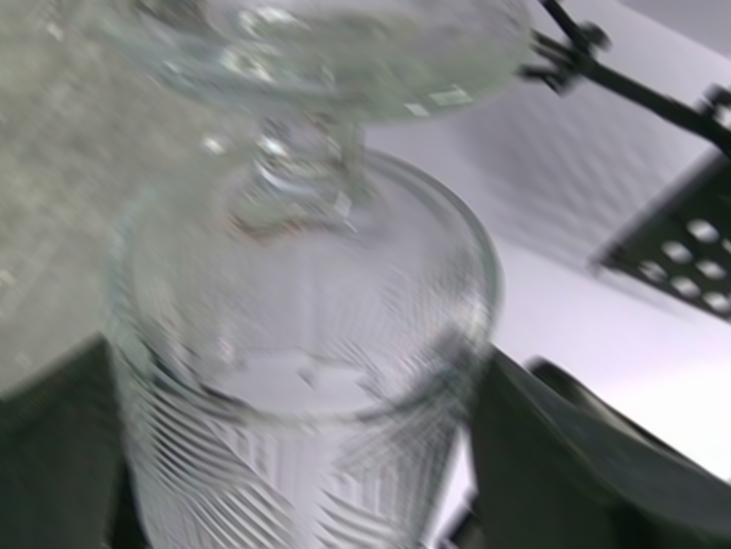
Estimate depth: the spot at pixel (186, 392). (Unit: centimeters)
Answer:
10.8 cm
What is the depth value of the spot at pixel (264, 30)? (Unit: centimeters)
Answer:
9.8 cm
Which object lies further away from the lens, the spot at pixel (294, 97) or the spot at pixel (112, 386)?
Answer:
the spot at pixel (112, 386)
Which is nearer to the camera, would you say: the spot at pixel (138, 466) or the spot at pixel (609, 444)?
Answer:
the spot at pixel (609, 444)
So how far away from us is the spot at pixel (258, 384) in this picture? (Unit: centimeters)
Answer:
10.7 cm
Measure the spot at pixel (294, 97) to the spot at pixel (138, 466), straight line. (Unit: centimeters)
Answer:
7.6 cm
